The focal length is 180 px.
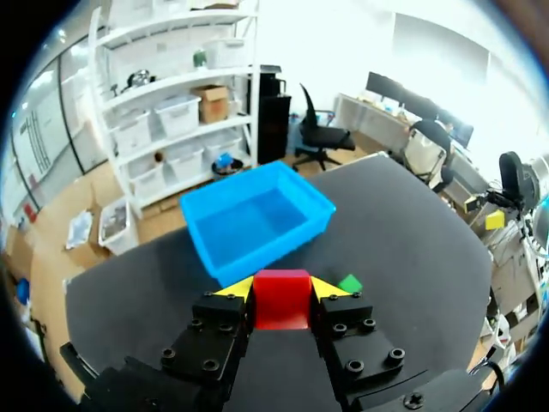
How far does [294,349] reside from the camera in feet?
0.657

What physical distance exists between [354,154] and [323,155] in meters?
0.736

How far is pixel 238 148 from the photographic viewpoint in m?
1.415

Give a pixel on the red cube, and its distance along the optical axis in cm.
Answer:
(280, 302), 9.2 cm

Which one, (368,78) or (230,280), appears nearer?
(230,280)

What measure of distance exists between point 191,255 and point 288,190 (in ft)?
0.787

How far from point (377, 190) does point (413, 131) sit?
1578mm

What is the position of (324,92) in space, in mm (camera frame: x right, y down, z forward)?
(580, -1616, 2055)

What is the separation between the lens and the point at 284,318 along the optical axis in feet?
0.299

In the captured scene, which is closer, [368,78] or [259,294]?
[259,294]

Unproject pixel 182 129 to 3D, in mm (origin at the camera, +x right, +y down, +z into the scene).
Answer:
(-656, -531, 971)

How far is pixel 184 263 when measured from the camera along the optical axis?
276mm

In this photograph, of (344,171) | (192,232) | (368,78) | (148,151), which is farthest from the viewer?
(368,78)

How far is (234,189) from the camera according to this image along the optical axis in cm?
35.3

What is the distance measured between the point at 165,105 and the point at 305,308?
1338mm

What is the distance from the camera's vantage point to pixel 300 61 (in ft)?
5.216

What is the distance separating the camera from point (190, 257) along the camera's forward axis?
0.287 meters

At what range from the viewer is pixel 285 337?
213 mm
